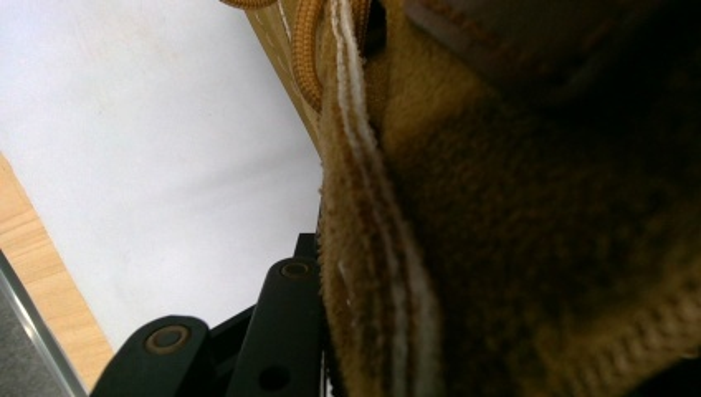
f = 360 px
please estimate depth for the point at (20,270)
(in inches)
about 8.1 inches
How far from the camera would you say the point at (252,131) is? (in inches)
about 6.8 inches
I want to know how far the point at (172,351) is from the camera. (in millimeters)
about 63 millimeters
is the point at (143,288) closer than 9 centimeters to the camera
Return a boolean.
false
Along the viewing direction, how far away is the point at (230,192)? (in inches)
about 7.1 inches
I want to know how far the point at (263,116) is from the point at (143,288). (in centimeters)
about 11.3 centimeters
